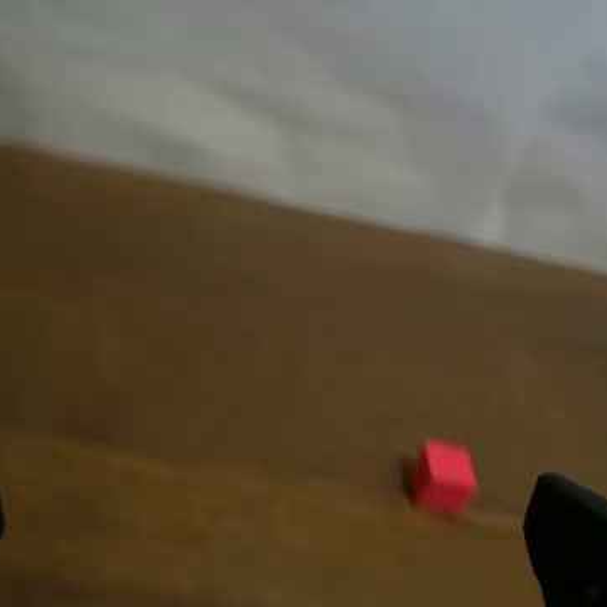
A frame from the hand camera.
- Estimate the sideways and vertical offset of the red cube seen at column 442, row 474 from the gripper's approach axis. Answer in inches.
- To line the gripper up with the red cube seen at column 442, row 474 in its own frame, it should move 3.6 in to the right and 5.7 in down.
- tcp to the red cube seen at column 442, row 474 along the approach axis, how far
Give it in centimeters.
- Looks like 16.3 cm.
